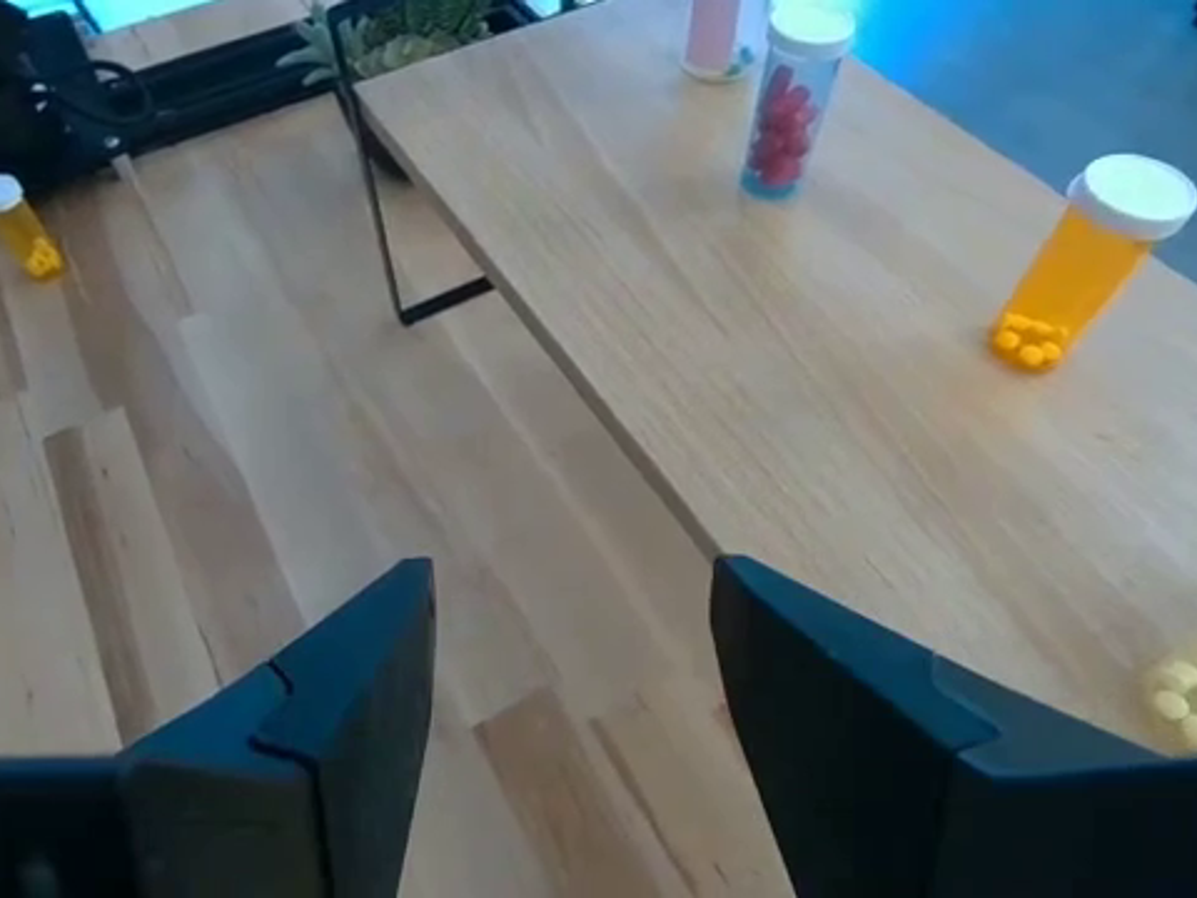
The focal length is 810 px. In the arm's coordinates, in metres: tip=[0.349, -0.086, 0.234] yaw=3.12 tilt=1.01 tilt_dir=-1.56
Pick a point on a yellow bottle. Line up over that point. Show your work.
Yellow bottle: pixel (1133, 195)
Going straight down, the gripper lands at: (575, 889)
Offset right in the image ≈ 0.145 m
Offset up in the image ≈ 0.123 m
Image right, in the arm's axes = (cos(yaw), sin(yaw)) = (cos(3.12), sin(3.12)) = (-1.000, 0.022)
Image up, in the arm's axes = (-sin(yaw), cos(yaw)) = (-0.022, -1.000)
Move = offset right · image right + offset up · image up = 0.145 · (-1.000, 0.022) + 0.123 · (-0.022, -1.000) = (-0.148, -0.120) m
Goal = tip + move = (0.349, -0.086) + (-0.148, -0.120) = (0.201, -0.206) m
Distance to move = √((-0.148)² + (-0.120)²) = 0.191 m
Lined up before the move (within 0.02 m)? 0.191 ≥ 0.02, so no
